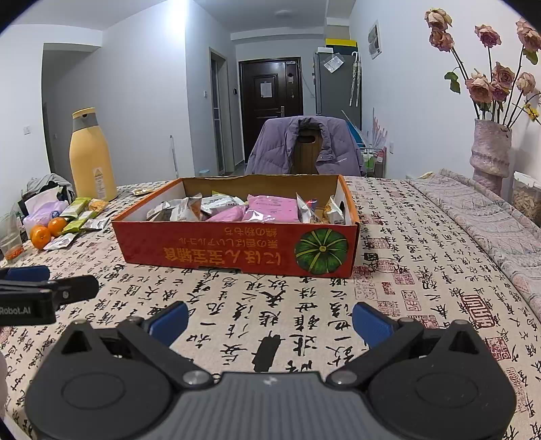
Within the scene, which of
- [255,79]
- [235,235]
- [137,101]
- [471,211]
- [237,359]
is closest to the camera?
[237,359]

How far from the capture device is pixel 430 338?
7.3 centimetres

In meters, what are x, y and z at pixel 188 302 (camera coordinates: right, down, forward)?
(-0.091, 0.063, 0.262)

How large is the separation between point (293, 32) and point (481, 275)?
15.715 feet

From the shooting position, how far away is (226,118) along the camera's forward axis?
3.707 m

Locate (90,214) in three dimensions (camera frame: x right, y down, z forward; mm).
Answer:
(-455, -77, 512)

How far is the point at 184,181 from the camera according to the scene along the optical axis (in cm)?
49.7

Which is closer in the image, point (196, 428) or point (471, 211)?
point (196, 428)

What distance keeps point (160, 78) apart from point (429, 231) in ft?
10.085

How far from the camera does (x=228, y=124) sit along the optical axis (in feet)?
12.483

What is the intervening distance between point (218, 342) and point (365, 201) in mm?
436

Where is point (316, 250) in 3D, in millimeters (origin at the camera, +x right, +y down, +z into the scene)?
(49, 6, 272)

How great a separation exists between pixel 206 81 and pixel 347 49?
1.885m

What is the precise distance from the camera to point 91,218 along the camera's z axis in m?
0.515

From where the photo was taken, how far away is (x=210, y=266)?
31.0 cm

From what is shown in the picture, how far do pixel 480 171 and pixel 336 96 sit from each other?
2.617 m

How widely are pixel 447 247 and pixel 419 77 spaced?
129.0 centimetres

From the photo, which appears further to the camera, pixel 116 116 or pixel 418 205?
pixel 116 116

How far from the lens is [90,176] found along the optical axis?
0.580 m

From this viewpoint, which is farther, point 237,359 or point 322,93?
point 322,93

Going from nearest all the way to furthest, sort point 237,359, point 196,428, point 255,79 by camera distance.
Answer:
point 196,428 → point 237,359 → point 255,79

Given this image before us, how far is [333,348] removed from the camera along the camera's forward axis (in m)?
0.201

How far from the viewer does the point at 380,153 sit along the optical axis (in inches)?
72.89
